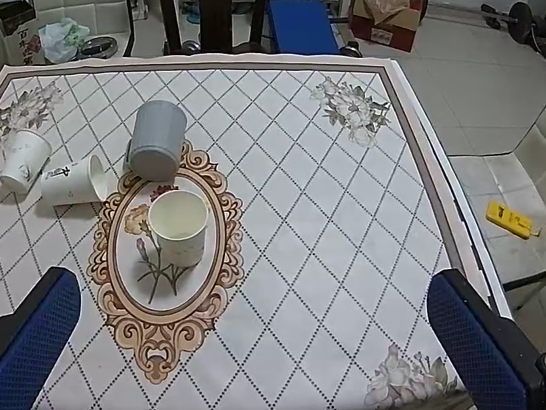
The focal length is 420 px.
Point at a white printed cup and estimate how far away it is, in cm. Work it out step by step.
Pixel: (71, 180)
Edge pixels: (68, 164), (84, 204)
Span in the image = sqrt((84 - 68)^2 + (204 - 164)^2) = 43 px
Physical span ≈ 6.2 cm
Distance = focal length * physical span / span in the image = 420 * 6.2 / 43 = 60.6 cm
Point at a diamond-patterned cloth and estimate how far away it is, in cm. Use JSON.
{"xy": [323, 221], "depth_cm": 60.9}
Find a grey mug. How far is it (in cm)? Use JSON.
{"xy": [156, 139], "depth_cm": 60.9}
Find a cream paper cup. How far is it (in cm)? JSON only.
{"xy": [178, 226], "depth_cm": 49.7}
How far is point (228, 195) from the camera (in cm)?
63.8
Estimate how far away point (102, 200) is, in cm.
59.8
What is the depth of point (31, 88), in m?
0.816
